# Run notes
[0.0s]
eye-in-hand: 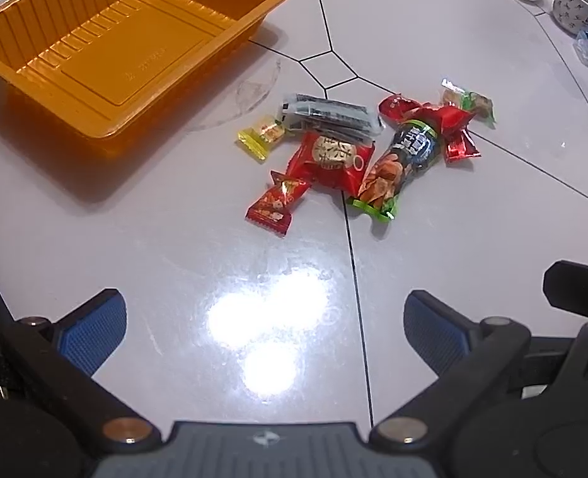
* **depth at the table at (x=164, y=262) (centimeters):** 33.5
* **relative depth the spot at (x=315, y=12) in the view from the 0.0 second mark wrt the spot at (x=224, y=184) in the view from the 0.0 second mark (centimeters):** 13.4
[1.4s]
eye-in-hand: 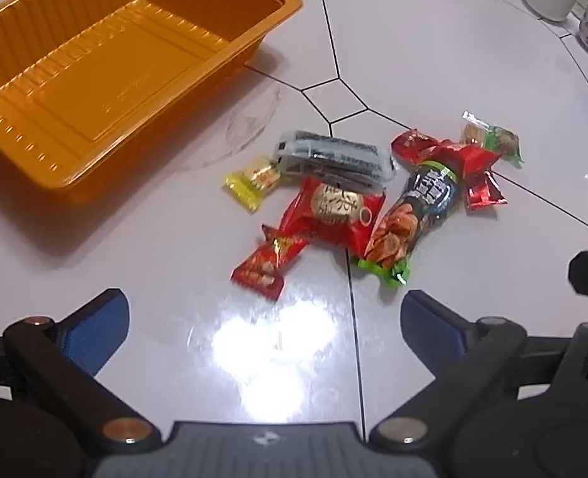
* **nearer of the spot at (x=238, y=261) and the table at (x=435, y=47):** spot at (x=238, y=261)
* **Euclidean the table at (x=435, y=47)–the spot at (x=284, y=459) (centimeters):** 51.8
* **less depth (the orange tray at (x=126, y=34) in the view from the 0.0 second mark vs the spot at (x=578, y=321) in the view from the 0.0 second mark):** spot at (x=578, y=321) in the view from the 0.0 second mark
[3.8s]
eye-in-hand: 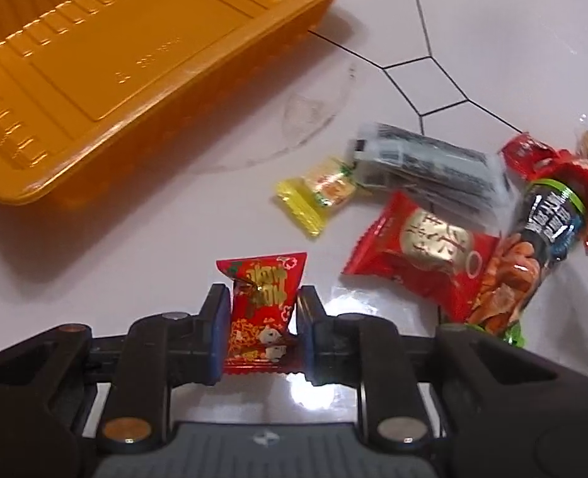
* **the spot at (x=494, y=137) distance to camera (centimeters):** 28.7
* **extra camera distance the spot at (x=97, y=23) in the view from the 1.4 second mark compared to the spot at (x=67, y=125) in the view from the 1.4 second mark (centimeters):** 6.8
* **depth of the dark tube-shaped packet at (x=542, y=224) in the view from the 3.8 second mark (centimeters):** 23.7
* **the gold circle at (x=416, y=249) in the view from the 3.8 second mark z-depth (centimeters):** 20.8
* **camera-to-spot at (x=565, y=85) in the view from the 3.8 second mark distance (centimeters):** 32.6
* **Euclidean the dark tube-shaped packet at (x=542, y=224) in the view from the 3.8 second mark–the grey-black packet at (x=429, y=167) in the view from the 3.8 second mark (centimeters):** 7.7
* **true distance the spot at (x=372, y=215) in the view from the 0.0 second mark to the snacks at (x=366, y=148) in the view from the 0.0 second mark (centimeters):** 5.6
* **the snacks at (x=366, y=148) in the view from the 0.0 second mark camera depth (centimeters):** 38.0
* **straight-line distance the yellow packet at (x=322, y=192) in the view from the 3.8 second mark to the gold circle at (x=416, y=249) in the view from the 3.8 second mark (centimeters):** 5.8
